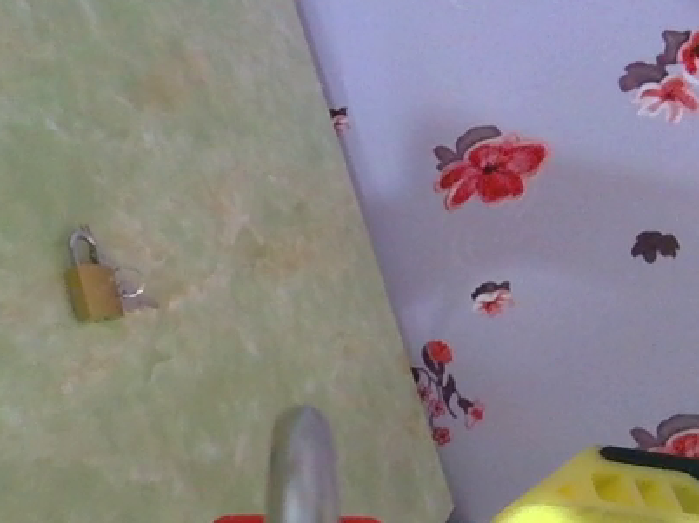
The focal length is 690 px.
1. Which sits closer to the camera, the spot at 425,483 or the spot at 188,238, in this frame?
Of the spot at 425,483 and the spot at 188,238, the camera is closer to the spot at 188,238.
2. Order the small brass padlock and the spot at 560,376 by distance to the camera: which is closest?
Between the spot at 560,376 and the small brass padlock, the nearer to the camera turns out to be the small brass padlock.
